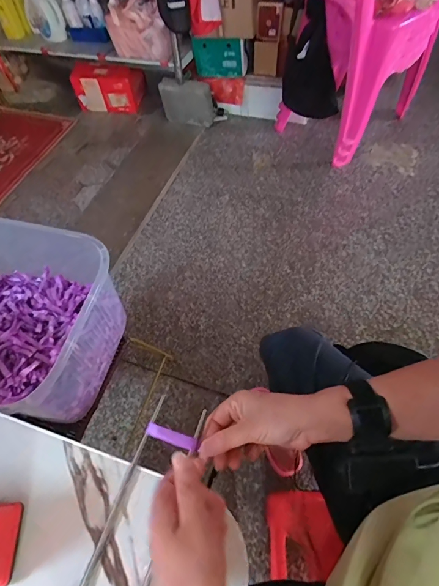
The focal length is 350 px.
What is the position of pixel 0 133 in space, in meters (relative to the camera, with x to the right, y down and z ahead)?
(-1.298, -0.949, 2.076)

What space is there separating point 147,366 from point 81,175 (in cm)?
117.7

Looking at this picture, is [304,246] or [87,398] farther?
[304,246]

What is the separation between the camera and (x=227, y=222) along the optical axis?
5.068ft

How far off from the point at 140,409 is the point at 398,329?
2.892 ft

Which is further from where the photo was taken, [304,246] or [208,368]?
[304,246]

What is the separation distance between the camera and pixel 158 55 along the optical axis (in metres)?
1.765

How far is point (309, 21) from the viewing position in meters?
1.528

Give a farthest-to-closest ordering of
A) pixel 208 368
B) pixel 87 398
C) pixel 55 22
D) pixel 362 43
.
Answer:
pixel 55 22, pixel 362 43, pixel 208 368, pixel 87 398

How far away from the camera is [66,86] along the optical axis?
7.347 feet

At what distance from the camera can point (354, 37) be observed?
1347mm

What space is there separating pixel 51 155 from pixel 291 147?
1.323m

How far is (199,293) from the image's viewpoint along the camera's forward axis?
1.345 m

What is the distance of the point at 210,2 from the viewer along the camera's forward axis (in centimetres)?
161.0

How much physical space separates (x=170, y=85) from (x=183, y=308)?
1.328 m

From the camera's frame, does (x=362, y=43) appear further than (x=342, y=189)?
No

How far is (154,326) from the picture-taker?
126.9 cm

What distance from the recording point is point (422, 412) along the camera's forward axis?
33.4 centimetres

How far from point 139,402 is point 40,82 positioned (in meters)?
2.225

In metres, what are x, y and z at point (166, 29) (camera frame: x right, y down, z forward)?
(-0.252, -1.241, 1.648)

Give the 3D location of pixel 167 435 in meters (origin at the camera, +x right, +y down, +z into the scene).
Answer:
(-0.051, 0.140, 0.342)

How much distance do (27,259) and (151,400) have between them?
0.551m

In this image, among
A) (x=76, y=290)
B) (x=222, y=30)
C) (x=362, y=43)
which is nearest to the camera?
(x=76, y=290)
